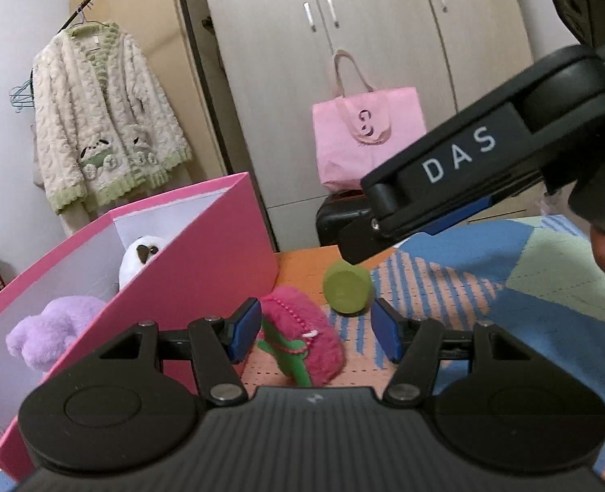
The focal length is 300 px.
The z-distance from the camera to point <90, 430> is 4.1 cm.
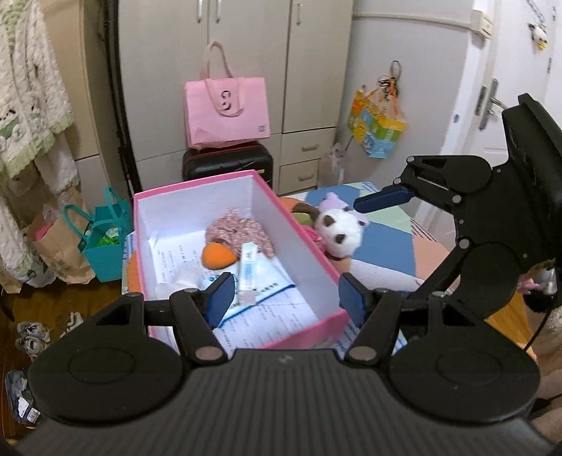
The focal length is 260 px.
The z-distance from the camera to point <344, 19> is 99.2 cm.
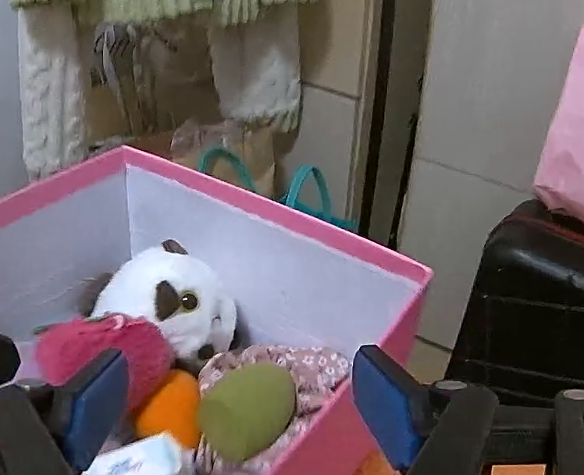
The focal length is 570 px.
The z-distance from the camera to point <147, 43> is 134.8 cm.
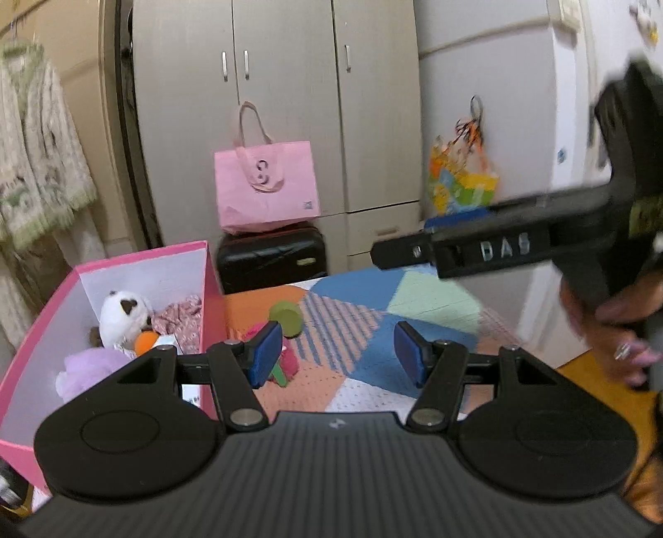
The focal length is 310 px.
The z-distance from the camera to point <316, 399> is 28.2 cm.
